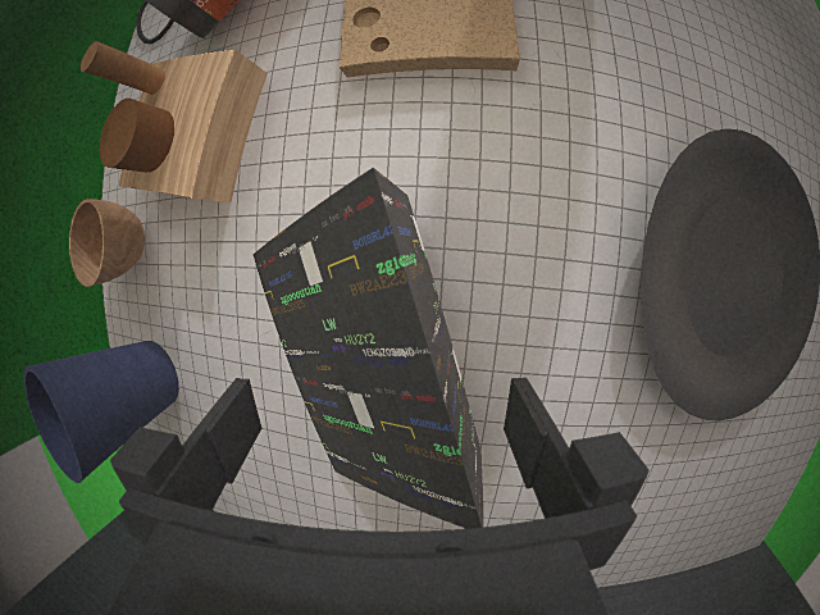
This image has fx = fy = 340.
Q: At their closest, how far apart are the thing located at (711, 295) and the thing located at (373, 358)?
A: Approx. 4 in.
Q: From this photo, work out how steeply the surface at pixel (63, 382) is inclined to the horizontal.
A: Approx. 84°.
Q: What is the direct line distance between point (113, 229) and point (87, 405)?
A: Approx. 4 in.
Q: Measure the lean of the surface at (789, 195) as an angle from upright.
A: Approx. 75°.
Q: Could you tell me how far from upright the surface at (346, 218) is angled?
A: Approx. 55°.
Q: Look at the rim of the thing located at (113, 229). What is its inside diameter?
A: Approx. 2 in.
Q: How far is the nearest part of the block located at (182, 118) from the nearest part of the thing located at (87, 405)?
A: Approx. 4 in.
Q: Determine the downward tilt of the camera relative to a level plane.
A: Approx. 76°.
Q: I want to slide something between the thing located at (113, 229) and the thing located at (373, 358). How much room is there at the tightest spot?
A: Approx. 4 in.
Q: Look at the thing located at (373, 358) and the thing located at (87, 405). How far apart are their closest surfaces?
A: Approx. 4 in.
